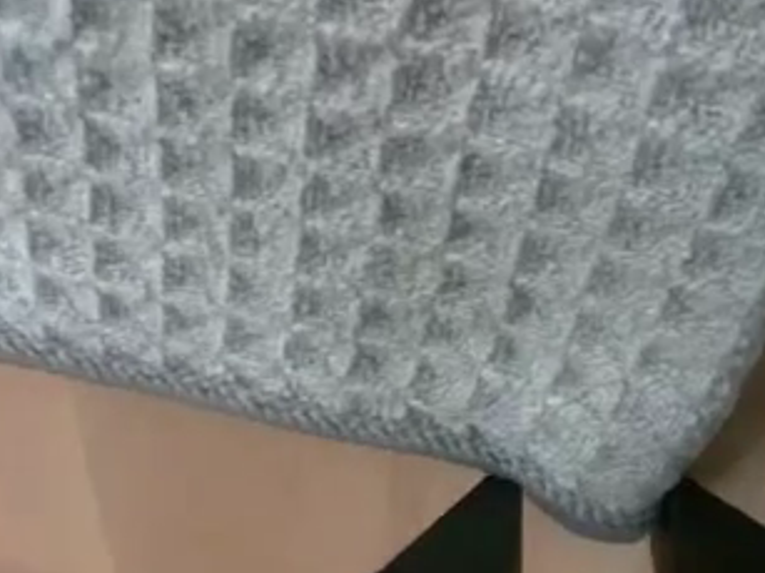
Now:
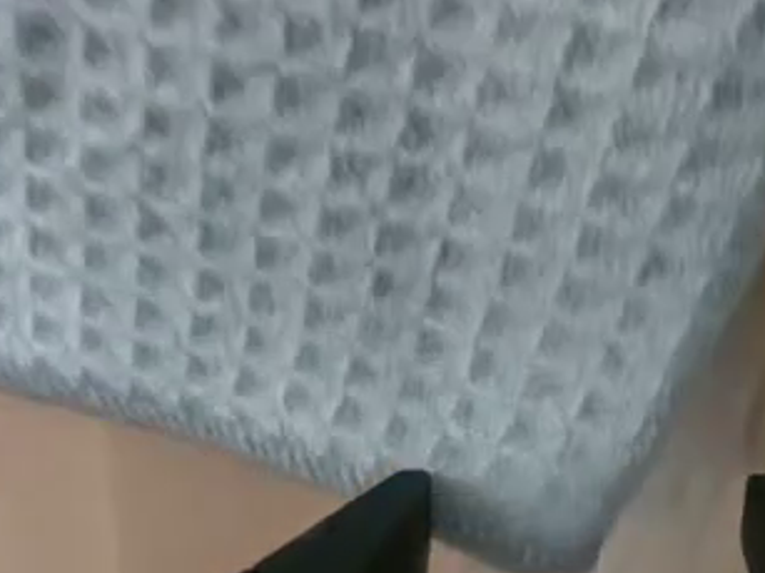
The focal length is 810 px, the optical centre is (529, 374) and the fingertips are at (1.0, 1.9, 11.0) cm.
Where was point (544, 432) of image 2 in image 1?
[596, 386]
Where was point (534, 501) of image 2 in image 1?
[586, 459]
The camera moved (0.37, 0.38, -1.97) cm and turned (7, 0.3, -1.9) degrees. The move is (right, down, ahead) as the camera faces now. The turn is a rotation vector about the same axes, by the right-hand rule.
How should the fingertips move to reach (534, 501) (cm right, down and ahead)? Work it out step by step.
In image 1: (586, 459)
Lens distortion: small
Corrected for the turn = (586, 459) rotated by (-7, -0.3, 1.9) degrees = (578, 563)
Parallax in y = 563 - 501 = 62 px
Pixels from centre = 563 - 374 = 189 px
Depth = (focal length · move down - pixels from centre · move ahead) / parallax = (810 · 0.38 - 189 · (-1.97)) / 62 = (307.8 - (-372.33)) / 62 = 680.13 / 62 = 11.0 cm
Right of the camera = (x - centre x) · depth / focal length = (534 - 529) · 11.0 / 810 = 0.1 cm
Down from the camera = (y - centre y) · depth / focal length = (501 - 374) · 11.0 / 810 = 1.7 cm
Offset = (right, down, depth) - fingertips = (0.1, 1.7, 11.0) - (1.0, 1.9, 11.0) = (-0.9, -0.2, 0.0) cm
Between the fingers? yes
